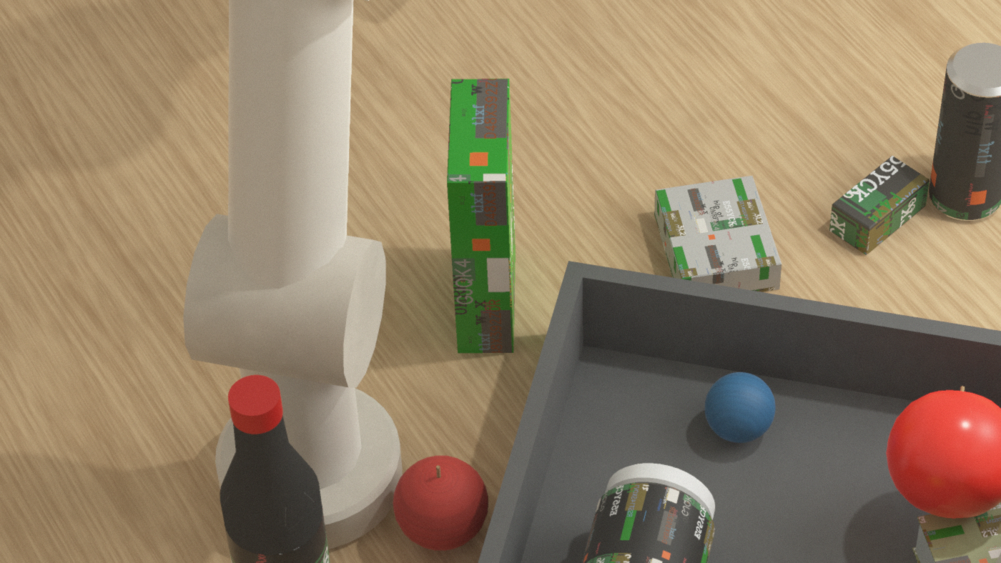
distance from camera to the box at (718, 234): 1.8 metres
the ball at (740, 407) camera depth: 1.7 metres
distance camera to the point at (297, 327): 1.5 metres
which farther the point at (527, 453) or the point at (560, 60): the point at (560, 60)
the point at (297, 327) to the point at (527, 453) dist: 0.2 metres
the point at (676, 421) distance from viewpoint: 1.7 metres
